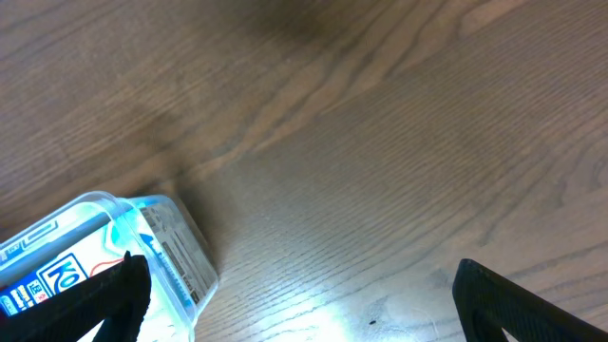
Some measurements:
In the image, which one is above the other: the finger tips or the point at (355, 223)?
the point at (355, 223)
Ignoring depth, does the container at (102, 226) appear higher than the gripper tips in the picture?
yes
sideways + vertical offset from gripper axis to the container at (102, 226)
left: 7.2 in / down: 3.6 in
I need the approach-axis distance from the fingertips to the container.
approximately 6.3 in
